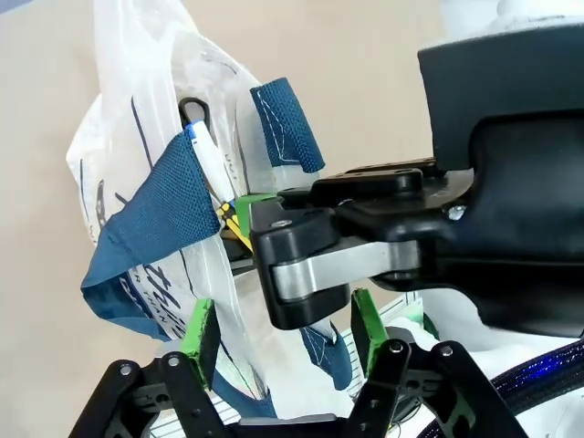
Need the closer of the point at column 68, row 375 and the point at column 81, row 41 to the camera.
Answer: point at column 81, row 41
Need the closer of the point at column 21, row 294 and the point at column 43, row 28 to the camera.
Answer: point at column 43, row 28
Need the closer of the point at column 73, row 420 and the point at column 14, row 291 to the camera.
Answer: point at column 14, row 291
